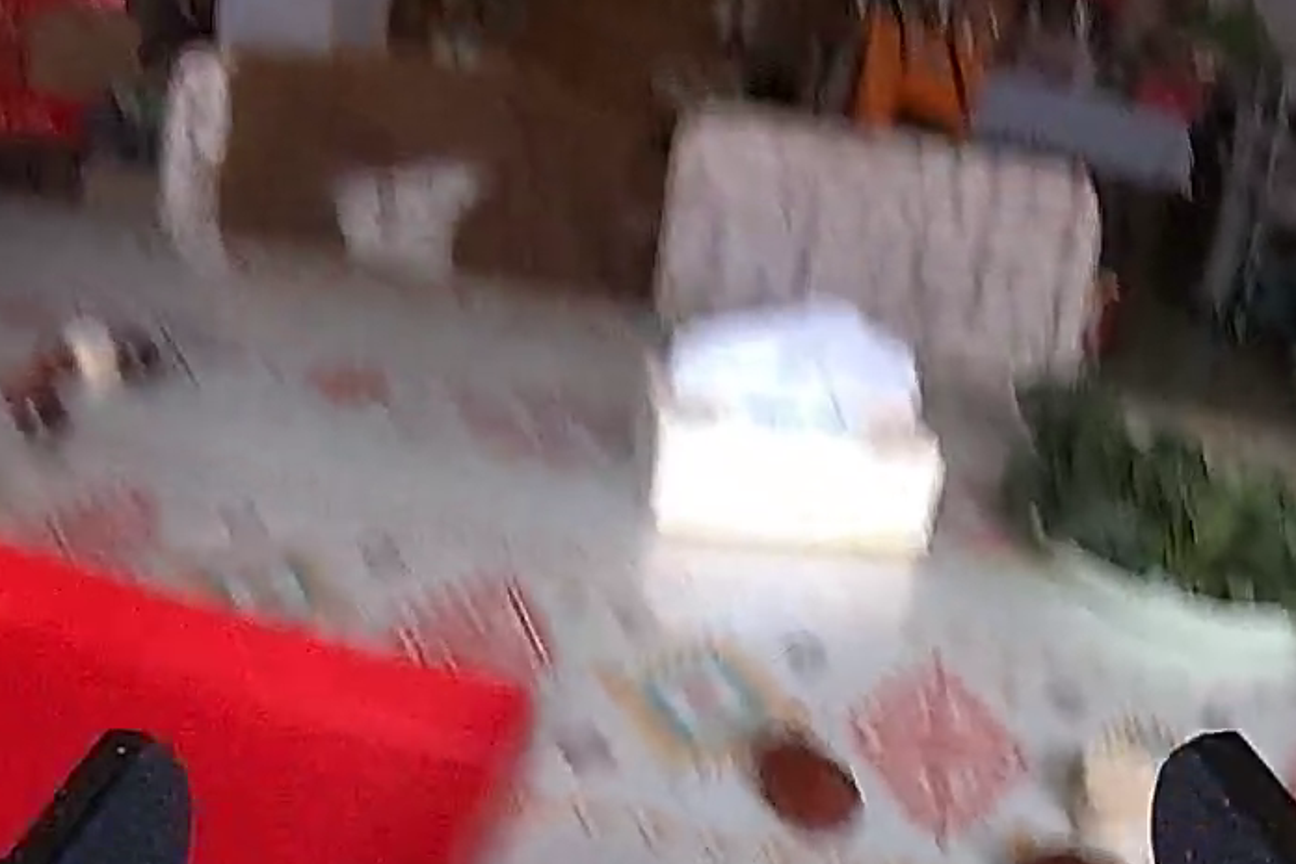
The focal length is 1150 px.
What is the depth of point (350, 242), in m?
1.055
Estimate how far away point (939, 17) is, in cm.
293.8
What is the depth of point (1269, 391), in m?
3.320
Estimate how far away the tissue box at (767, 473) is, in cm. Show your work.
Actual size: about 14.3 cm
Edge pixels: (653, 449), (935, 510)
Apparent size = sqrt((935 - 653)^2 + (510 - 449)^2) = 289 px
Depth = focal length * actual size / apparent size = 1150 * 14.3 / 289 = 56.9 cm
